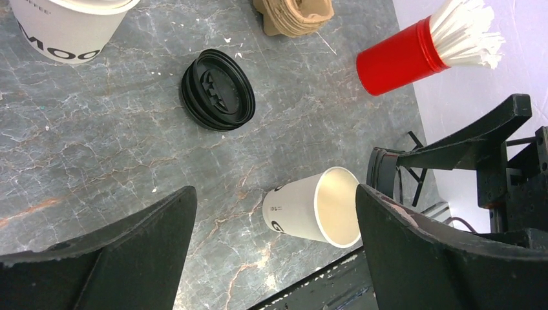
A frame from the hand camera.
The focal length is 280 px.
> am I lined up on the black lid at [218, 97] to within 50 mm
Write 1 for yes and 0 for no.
0
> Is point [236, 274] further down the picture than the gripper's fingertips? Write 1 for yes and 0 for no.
1
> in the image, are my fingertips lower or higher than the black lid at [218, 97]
lower
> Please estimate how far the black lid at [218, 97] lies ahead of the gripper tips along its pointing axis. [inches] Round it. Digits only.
7
